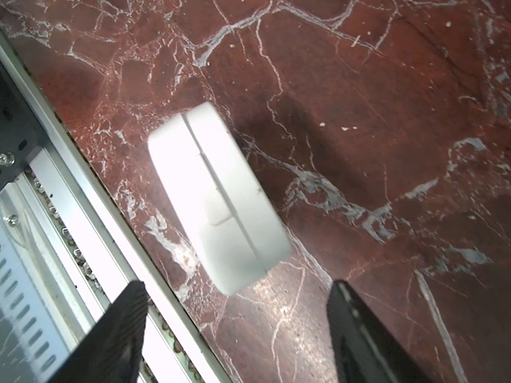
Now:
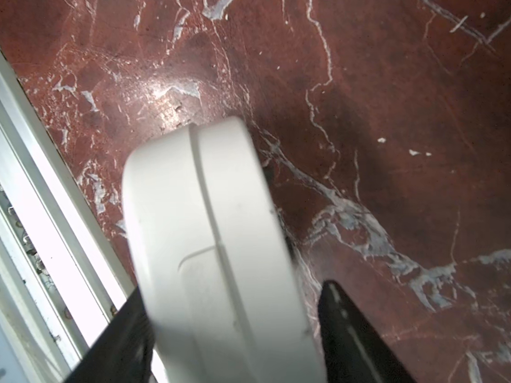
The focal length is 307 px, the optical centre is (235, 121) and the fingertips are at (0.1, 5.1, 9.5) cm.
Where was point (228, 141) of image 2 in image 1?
[203, 111]
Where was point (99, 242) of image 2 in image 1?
[132, 242]
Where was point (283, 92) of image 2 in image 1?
[252, 105]
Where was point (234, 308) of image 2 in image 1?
[215, 182]
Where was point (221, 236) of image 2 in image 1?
[203, 150]
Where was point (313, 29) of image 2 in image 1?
[265, 61]
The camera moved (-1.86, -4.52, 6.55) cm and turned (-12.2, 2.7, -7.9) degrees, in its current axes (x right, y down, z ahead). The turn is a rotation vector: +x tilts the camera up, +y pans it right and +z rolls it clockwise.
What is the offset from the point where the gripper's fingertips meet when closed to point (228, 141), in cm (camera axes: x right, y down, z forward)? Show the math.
Same point in image 1: (203, 111)
Lens distortion: small
Without the rotation = (203, 111) rotated by (12.2, -2.7, 7.9) degrees = (193, 38)
Parallax in y = 38 - 141 = -103 px
Pixels from centre = 38 - 121 = -83 px
Depth = (focal length · move down - pixels from centre · move ahead) / parallax = (307 · (-4.52) - (-83) · 6.55) / (-103) = (-1387.64 - (-543.65)) / (-103) = -843.99 / (-103) = 8.2 cm
Right of the camera = (x - centre x) · depth / focal length = (228 - 235) · 8.2 / 307 = -0.2 cm
Down from the camera = (y - centre y) · depth / focal length = (141 - 121) · 8.2 / 307 = 0.5 cm
From the fingertips = (right, down, depth) - fingertips = (-0.2, 0.5, 8.2) - (0.1, 5.1, 9.5) = (-0.3, -4.6, -1.3) cm
Between the fingers? no
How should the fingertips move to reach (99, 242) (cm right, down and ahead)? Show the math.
Same point in image 1: (132, 242)
Lens distortion: small
Without the rotation = (132, 242) rotated by (12.2, -2.7, 7.9) degrees = (111, 158)
Parallax in y = 158 - 242 = -84 px
Pixels from centre = 158 - 121 = 37 px
Depth = (focal length · move down - pixels from centre · move ahead) / parallax = (307 · (-4.52) - 37 · 6.55) / (-84) = (-1387.64 - 242.35) / (-84) = -1629.99 / (-84) = 19.4 cm
Right of the camera ≈ -8.6 cm
Down from the camera ≈ 7.1 cm
From the fingertips = (right, down, depth) - fingertips = (-8.6, 7.1, 19.4) - (0.1, 5.1, 9.5) = (-8.7, 2.0, 9.9) cm
Between the fingers? no
